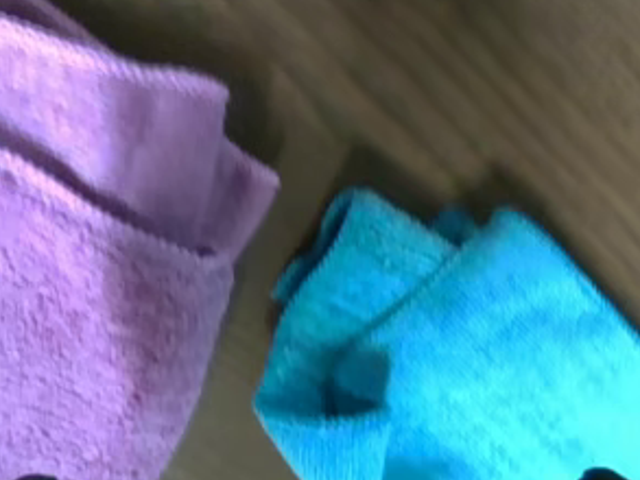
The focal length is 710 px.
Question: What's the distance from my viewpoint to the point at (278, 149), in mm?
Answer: 254 mm

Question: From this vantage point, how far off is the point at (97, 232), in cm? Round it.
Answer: 16 cm

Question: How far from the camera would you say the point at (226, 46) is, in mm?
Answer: 244 mm

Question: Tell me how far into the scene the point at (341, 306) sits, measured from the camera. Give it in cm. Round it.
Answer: 24 cm

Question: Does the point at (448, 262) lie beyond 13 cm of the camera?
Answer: yes

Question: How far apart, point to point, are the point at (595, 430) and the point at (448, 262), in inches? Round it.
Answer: 4 in

